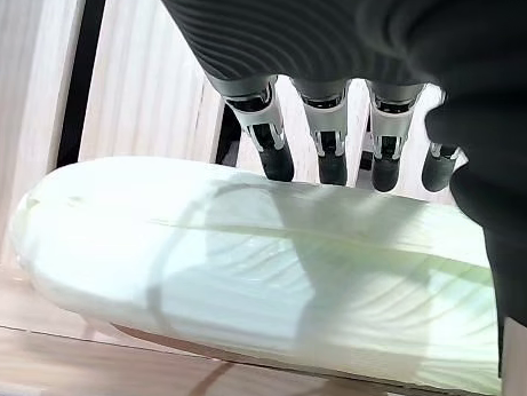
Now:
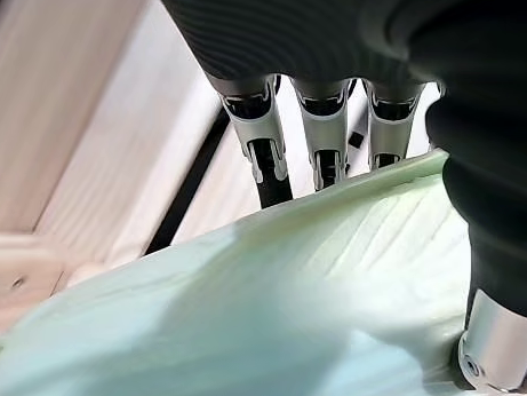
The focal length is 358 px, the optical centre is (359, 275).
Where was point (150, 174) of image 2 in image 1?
[23, 155]
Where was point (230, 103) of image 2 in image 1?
on the gripper
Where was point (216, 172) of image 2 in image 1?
[99, 128]
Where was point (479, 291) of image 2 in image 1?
on the gripper
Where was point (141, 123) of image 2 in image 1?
out of view
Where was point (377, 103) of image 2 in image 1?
on the gripper
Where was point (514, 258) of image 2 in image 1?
on the gripper
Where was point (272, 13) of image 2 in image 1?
on the gripper
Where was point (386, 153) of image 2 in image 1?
on the gripper
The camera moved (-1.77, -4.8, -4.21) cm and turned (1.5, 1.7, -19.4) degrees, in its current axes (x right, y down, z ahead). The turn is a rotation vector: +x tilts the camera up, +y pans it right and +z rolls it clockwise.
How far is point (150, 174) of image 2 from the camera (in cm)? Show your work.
In image 1: (23, 155)
Lens distortion: small
Corrected for the turn = (23, 155) rotated by (-1.5, -1.7, 19.4) degrees = (66, 55)
Shift in y = 55 − 174 = -119 px
Pixels from centre = 55 − 275 = -220 px
Depth = (focal length × move down − pixels from centre × move ahead) / shift = (358 × (-4.8) − (-220) × (-4.21)) / (-119) = (-1718.4 − 926.2) / (-119) = -2644.6 / (-119) = 22.2 cm
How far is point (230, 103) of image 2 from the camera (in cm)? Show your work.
In image 1: it moves with the camera, so can't triangulate
Estimated depth ≈ 12.0 cm
